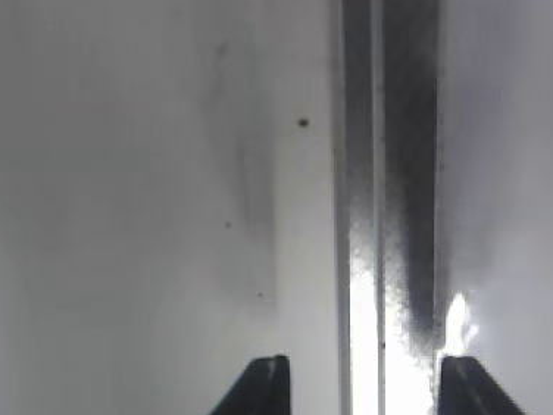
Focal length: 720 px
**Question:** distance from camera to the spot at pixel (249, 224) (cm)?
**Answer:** About 13.4cm.

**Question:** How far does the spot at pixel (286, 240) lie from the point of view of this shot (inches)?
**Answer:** About 5.3in.

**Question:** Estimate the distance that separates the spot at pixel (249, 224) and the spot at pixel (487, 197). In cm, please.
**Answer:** About 4.4cm.

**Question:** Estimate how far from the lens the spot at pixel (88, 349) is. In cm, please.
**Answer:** About 14.5cm.

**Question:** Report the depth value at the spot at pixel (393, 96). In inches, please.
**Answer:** About 4.8in.

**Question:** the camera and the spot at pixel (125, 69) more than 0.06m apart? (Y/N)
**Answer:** Y.

